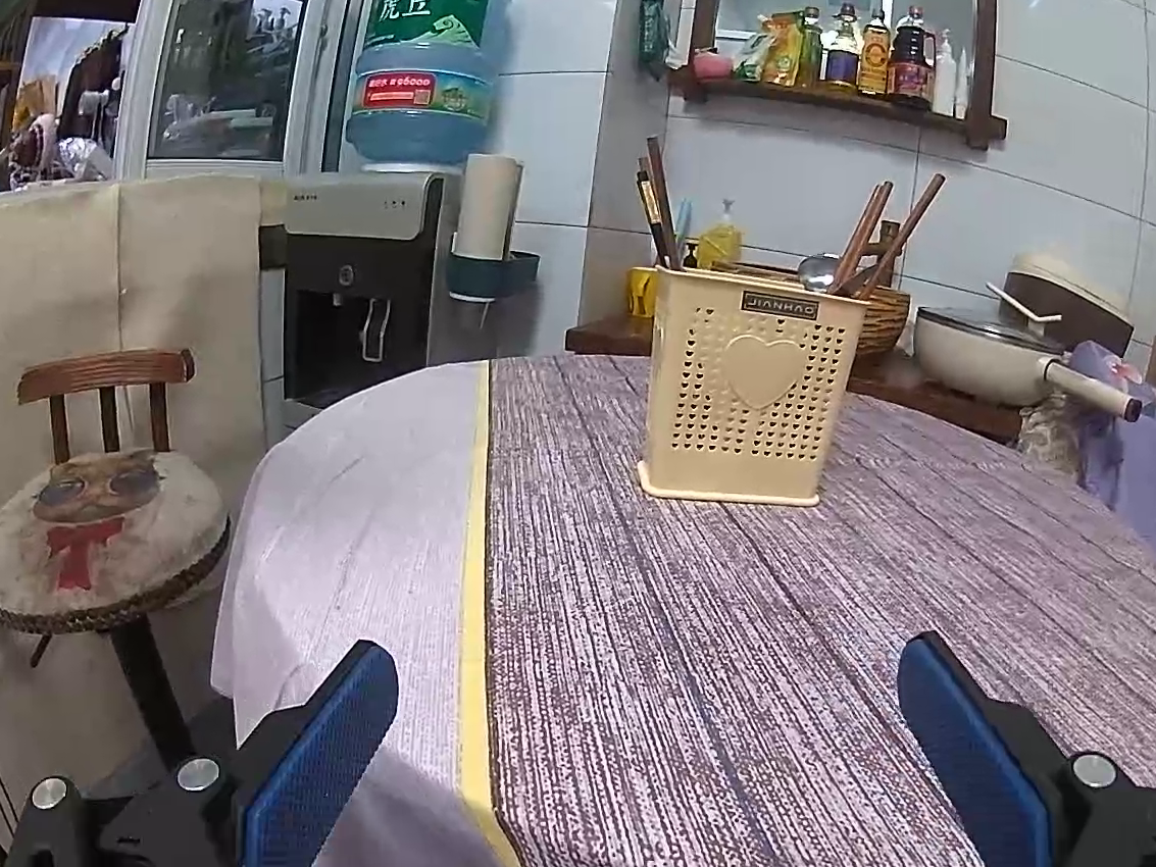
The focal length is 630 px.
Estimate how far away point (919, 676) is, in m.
0.10
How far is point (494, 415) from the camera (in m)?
0.56
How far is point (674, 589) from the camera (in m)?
0.33
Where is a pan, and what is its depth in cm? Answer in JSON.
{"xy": [993, 364], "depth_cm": 88.0}
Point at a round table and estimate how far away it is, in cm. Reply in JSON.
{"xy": [748, 645], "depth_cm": 28.5}
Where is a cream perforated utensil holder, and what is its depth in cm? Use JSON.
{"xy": [743, 409], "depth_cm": 41.9}
